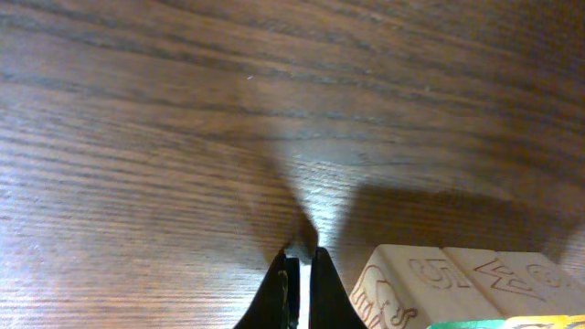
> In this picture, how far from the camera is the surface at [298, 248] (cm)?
9.7cm.
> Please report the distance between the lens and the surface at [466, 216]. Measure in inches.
4.3in.
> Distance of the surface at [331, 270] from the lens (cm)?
8.1cm.
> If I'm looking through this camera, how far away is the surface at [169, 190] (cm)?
7.6cm.
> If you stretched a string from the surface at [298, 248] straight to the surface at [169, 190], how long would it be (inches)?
1.7in.
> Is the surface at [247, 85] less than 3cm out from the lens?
No.
